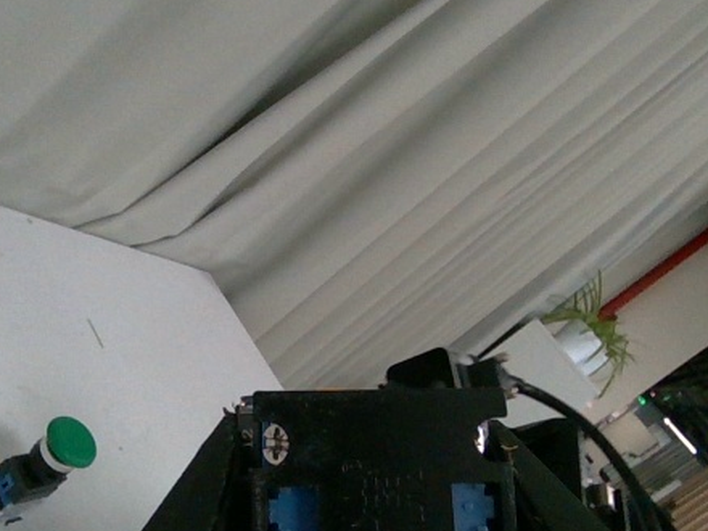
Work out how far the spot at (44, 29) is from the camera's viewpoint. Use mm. Somewhere near 487 mm.
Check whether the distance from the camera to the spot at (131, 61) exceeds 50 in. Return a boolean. False
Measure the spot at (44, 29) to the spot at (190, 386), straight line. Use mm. It comes to 418 mm.
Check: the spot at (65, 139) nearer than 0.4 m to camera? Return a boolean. False
